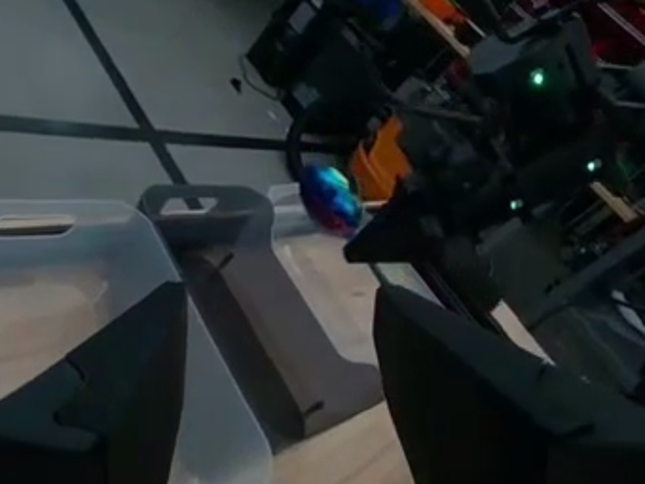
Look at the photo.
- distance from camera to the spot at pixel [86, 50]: 2.25 metres
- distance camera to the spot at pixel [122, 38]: 2.48 metres
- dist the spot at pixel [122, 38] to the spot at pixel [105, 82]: 0.39 metres
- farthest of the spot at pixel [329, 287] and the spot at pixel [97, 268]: The spot at pixel [329, 287]
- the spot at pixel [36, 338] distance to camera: 0.37 metres
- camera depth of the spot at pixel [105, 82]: 2.19 metres
